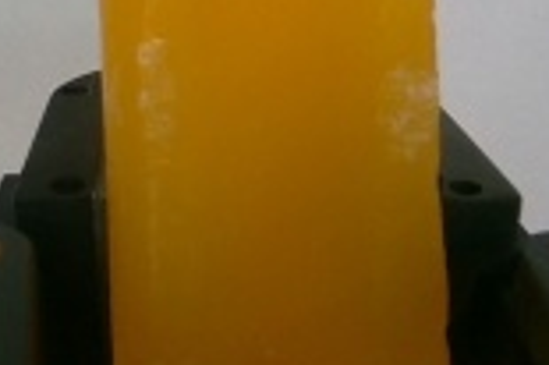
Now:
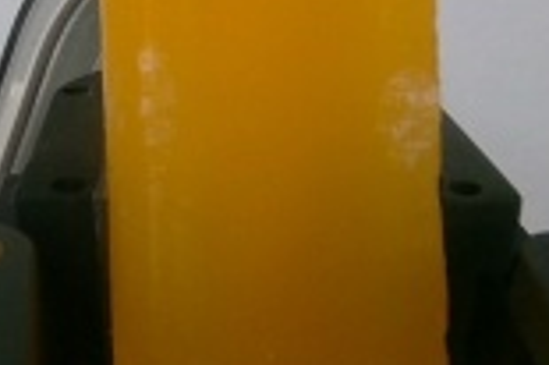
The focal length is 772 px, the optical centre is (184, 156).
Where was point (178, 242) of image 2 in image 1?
moved
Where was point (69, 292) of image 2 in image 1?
on the gripper
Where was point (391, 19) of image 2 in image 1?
moved
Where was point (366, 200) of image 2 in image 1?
moved
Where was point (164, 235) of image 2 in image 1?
moved
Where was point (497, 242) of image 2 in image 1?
on the gripper
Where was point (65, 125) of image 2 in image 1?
on the gripper
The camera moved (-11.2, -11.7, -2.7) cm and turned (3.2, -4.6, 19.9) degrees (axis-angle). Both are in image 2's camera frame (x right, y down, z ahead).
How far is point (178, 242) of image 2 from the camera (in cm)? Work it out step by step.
In image 1: it moved, so can't triangulate
Estimated depth ≈ 7.7 cm
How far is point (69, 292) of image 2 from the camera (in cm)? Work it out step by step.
In image 1: it moves with the camera, so can't triangulate
Estimated depth ≈ 8.4 cm
